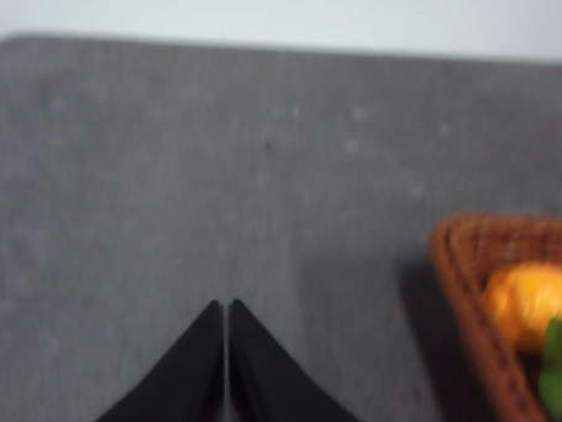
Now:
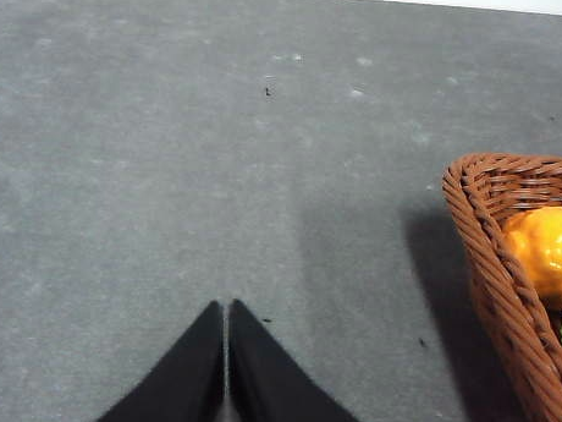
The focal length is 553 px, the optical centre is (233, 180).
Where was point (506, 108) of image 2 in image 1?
[496, 157]
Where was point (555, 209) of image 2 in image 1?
[535, 266]
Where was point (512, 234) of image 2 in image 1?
[493, 293]
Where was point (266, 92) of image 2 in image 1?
[267, 147]
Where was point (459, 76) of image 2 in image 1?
[451, 127]
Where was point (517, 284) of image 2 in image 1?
[495, 338]
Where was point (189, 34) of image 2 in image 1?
[194, 92]
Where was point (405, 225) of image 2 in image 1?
[399, 276]
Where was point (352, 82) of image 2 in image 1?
[348, 136]
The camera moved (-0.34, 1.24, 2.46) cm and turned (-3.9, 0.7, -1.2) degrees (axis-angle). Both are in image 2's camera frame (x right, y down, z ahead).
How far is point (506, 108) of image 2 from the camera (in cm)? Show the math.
Same point in image 1: (496, 157)
Lens distortion: small
Without the rotation = (496, 157) rotated by (3.9, -0.7, 1.2) degrees = (490, 125)
Shift in y = 125 - 108 = 17 px
Pixels from centre = 125 - 180 = -55 px
Depth = (focal length * move down - pixels from centre * move ahead) / shift = (553 * 1.24 - (-55) * 2.46) / 17 = (685.72 - (-135.3)) / 17 = 821.02 / 17 = 48.3 cm
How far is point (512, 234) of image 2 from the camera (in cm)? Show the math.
Same point in image 1: (493, 293)
Lens distortion: small
Without the rotation = (493, 293) rotated by (3.9, -0.7, 1.2) degrees = (480, 259)
Shift in x = 480 - 512 = -32 px
Pixels from centre = 480 - 233 = 247 px
Depth = (focal length * move right - pixels from centre * move ahead) / shift = (553 * (-0.34) - 247 * 2.46) / (-32) = (-188.02 - 607.62) / (-32) = -795.64 / (-32) = 24.9 cm
